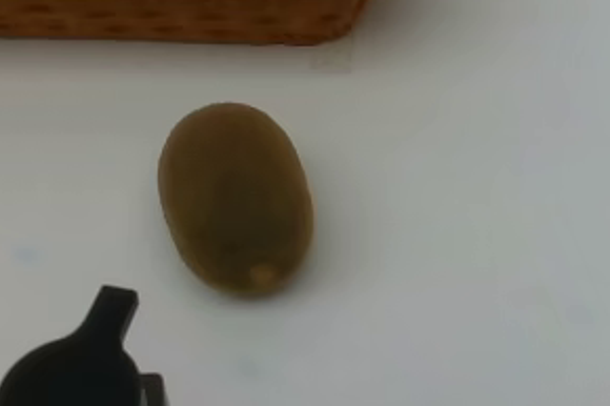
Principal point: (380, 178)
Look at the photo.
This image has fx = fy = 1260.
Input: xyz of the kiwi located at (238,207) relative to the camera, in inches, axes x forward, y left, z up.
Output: 17.4, 1.9, -0.4
